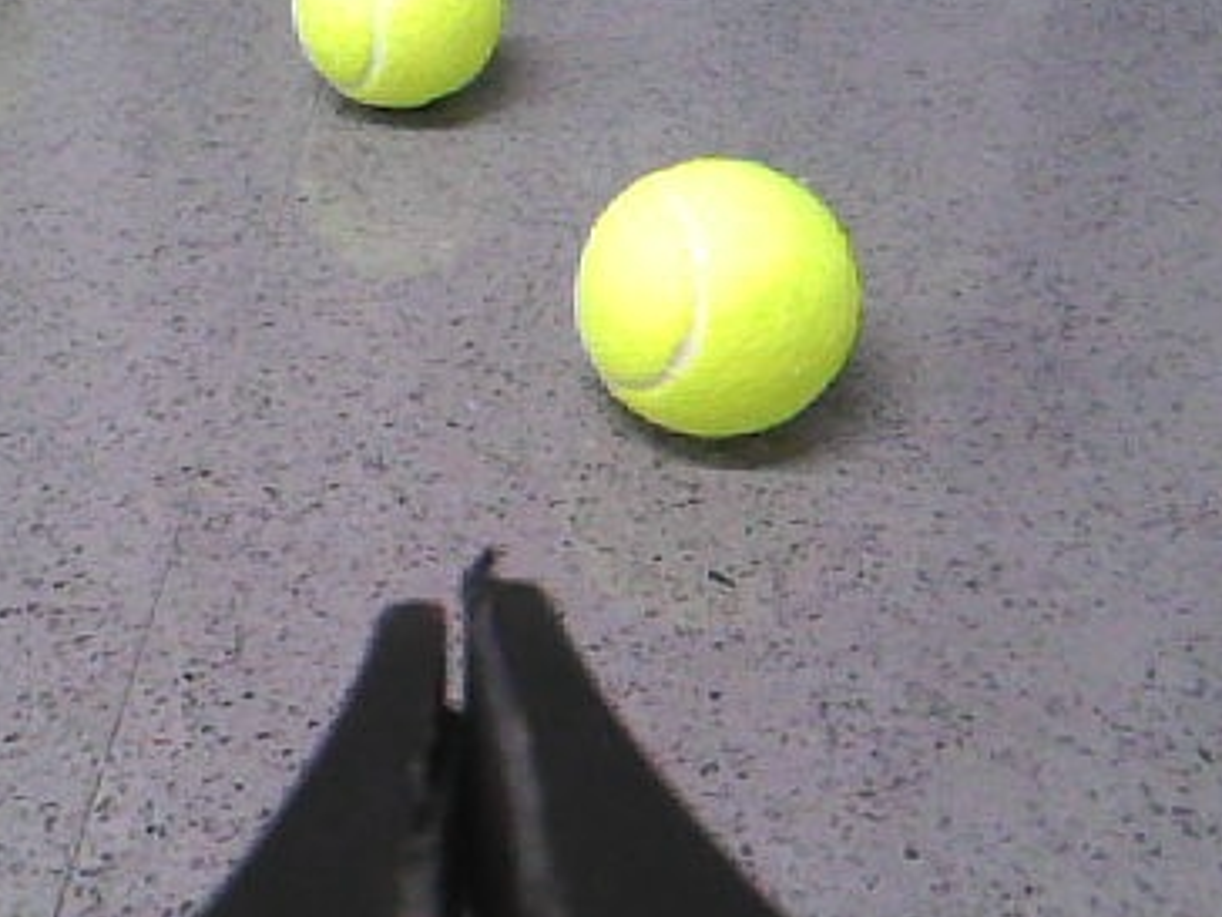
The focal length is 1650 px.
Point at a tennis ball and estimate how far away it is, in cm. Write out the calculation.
Location: (720, 293)
Endpoints: (617, 198), (814, 395)
Span in pixels = √((814 − 617)² + (395 − 198)²) = 279 px
Real span ≈ 6.4 cm
Depth = focal length × real span / span in pixels = 1650 × 6.4 / 279 = 37.8 cm
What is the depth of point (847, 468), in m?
0.395
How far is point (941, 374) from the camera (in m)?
0.428
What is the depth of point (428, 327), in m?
0.442
